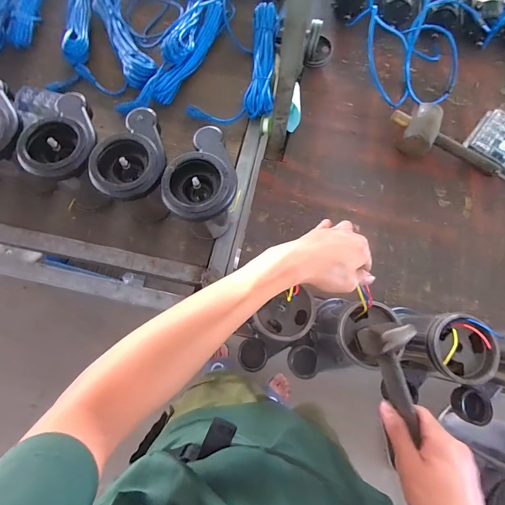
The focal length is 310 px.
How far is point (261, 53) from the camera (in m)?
0.776
